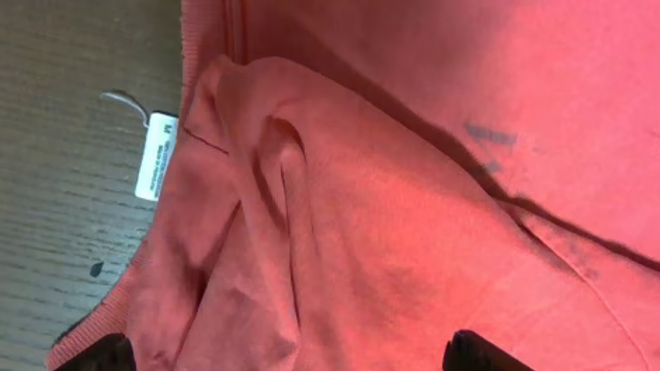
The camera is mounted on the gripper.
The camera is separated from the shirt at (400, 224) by 172 millimetres.
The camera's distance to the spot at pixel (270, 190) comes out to 157 millimetres.
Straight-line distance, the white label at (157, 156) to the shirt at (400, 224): 93 millimetres.
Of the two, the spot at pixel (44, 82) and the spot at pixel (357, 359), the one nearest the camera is the spot at pixel (44, 82).
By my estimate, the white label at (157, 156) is 163 millimetres from the camera.
